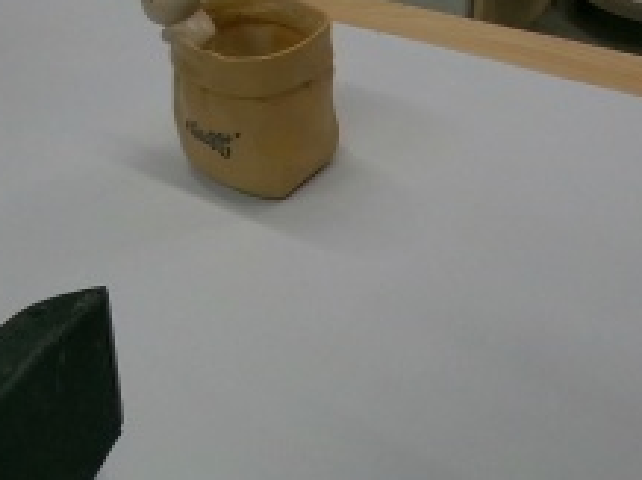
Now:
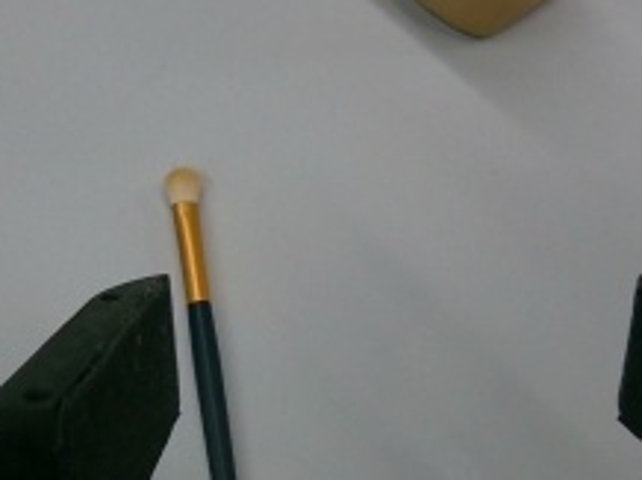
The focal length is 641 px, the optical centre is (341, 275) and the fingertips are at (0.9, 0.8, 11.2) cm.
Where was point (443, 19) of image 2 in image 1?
[248, 192]
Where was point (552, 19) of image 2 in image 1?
[334, 175]
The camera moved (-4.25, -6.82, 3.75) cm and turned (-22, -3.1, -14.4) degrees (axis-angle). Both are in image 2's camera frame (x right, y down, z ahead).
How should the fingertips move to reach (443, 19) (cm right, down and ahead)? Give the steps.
Match in image 1: (248, 192)
Lens distortion: small
Without the rotation = (248, 192) rotated by (22, 3.1, 14.4) degrees = (333, -102)
Parallax in y = -102 − 19 = -121 px
Pixels from centre = -102 − 275 = -377 px
Depth = (focal length × move down − pixels from centre × move ahead) ÷ parallax = (641 × (-6.82) − (-377) × 3.75) ÷ (-121) = (-4371.62 − (-1413.75)) ÷ (-121) = -2957.87 ÷ (-121) = 24.4 cm
Right of the camera = (x − centre x) × depth ÷ focal length = (443 − 341) × 24.4 ÷ 641 = 3.9 cm
Down from the camera = (y − centre y) × depth ÷ focal length = (19 − 275) × 24.4 ÷ 641 = -9.7 cm
Offset = (right, down, depth) − fingertips = (3.9, -9.7, 24.4) − (0.9, 0.8, 11.2) = (3.0, -10.5, 13.2) cm
If I closed now, would that point be between the fingertips? no
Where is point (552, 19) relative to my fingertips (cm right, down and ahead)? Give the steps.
Match in image 1: (334, 175)
Lens distortion: small
Without the rotation = (334, 175) rotated by (22, 3.1, 14.4) degrees = (434, -99)
Parallax in x = 434 − 552 = -118 px
Pixels from centre = 434 − 341 = 93 px
Depth = (focal length × move right − pixels from centre × move ahead) ÷ parallax = (641 × (-4.25) − 93 × 3.75) ÷ (-118) = (-2724.25 − 348.75) ÷ (-118) = -3073 ÷ (-118) = 26.0 cm
Right of the camera = (x − centre x) × depth ÷ focal length = (552 − 341) × 26.0 ÷ 641 = 8.6 cm
Down from the camera = (y − centre y) × depth ÷ focal length = (19 − 275) × 26.0 ÷ 641 = -10.4 cm
Offset = (right, down, depth) − fingertips = (8.6, -10.4, 26.0) − (0.9, 0.8, 11.2) = (7.7, -11.2, 14.8) cm
If I closed now, would that point be between the fingertips? no
